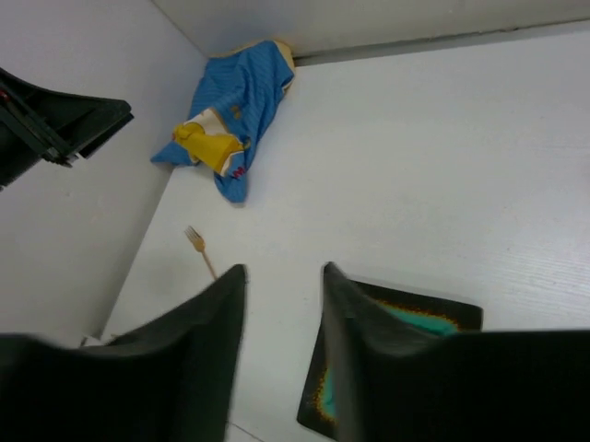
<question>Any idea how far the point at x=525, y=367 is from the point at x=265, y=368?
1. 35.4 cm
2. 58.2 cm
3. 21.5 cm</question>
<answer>2.</answer>
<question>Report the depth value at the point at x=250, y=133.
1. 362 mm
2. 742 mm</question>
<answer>2.</answer>
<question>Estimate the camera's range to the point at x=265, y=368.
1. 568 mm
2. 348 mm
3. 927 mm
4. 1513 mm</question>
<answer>1.</answer>
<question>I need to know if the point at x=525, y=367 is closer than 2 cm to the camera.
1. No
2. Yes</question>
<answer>1.</answer>
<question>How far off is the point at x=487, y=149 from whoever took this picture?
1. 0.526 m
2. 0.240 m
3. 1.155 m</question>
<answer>1.</answer>
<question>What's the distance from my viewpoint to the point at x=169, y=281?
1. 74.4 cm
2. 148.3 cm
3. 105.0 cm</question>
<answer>1.</answer>
